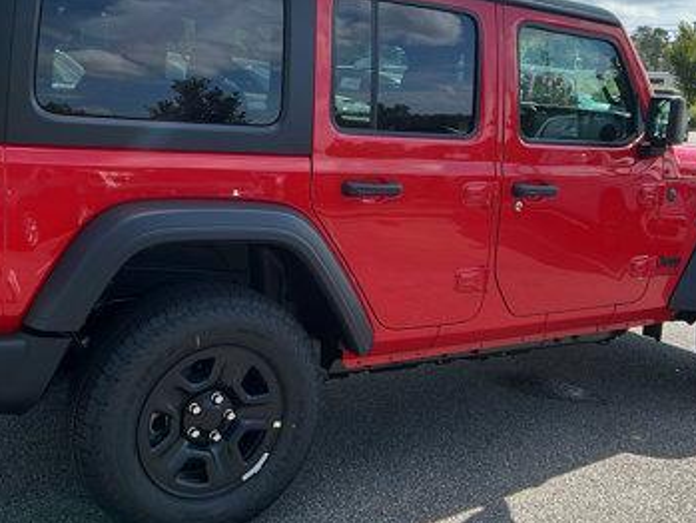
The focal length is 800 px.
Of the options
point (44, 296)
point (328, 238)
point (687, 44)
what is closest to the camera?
point (44, 296)

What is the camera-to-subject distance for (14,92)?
2.19 meters

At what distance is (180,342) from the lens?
2.47 meters

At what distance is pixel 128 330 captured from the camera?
2.45 meters

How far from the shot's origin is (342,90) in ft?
9.11

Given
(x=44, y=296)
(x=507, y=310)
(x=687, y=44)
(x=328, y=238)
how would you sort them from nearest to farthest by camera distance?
(x=44, y=296)
(x=328, y=238)
(x=507, y=310)
(x=687, y=44)

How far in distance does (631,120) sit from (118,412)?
2585mm

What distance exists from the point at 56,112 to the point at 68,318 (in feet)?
1.97

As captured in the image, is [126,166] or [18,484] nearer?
[126,166]

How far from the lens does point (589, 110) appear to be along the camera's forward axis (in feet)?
11.6

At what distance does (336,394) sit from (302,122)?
180 cm

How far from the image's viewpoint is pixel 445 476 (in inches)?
129

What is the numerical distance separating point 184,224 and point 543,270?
164cm

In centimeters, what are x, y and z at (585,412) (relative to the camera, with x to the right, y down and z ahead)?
(116, 74, 403)

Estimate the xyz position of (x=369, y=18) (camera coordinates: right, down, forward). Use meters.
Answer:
(0.08, -0.86, 2.83)

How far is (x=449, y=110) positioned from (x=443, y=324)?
825 millimetres

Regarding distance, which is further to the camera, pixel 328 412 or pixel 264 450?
pixel 328 412

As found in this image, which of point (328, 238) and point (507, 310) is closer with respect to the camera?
point (328, 238)

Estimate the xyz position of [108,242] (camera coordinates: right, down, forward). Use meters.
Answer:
(-0.69, -0.05, 2.28)

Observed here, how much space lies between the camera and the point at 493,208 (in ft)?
10.3

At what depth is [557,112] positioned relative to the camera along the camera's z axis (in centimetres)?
339

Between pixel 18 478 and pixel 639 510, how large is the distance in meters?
2.33

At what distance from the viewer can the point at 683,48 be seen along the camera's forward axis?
4791 cm
